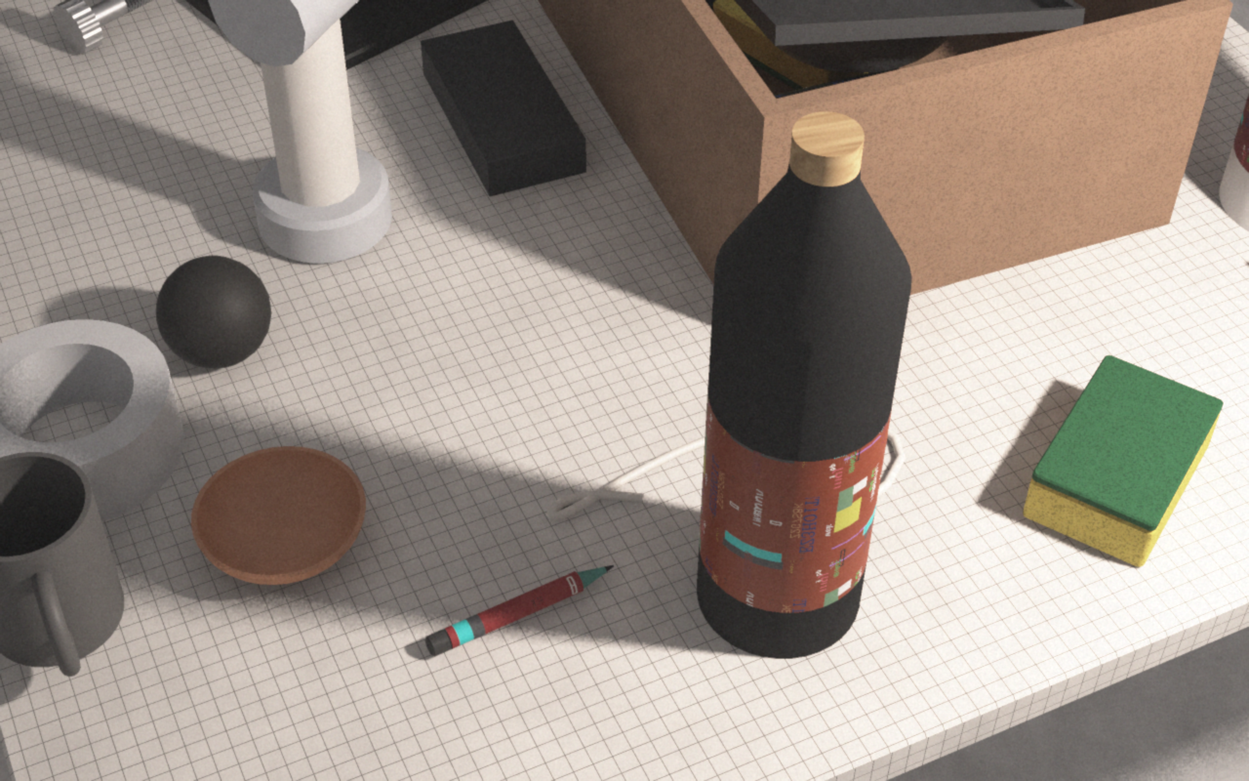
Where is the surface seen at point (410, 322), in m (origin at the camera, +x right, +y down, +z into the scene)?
(-0.131, -0.042, 1.136)

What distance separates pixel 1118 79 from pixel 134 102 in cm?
66.1

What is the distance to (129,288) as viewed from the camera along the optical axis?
3.792 ft

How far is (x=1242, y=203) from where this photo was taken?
1.194m

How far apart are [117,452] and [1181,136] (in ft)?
2.178

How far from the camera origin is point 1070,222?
1.165 m

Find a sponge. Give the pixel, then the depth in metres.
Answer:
(1122, 460), 1.012 metres

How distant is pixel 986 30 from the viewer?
3.540 ft

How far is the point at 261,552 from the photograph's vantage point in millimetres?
1007

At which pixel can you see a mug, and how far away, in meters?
(56, 571), 0.912 meters

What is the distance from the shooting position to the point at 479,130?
1.219 metres

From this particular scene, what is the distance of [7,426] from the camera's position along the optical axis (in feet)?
3.437

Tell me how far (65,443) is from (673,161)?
0.412 meters

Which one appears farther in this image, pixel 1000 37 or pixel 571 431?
pixel 1000 37

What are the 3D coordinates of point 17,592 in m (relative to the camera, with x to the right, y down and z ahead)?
(-0.299, 0.099, 0.912)

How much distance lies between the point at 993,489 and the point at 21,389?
55.5 centimetres

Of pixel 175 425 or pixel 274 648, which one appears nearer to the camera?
pixel 274 648

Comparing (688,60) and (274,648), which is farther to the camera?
(688,60)

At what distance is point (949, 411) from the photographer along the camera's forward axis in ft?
3.569
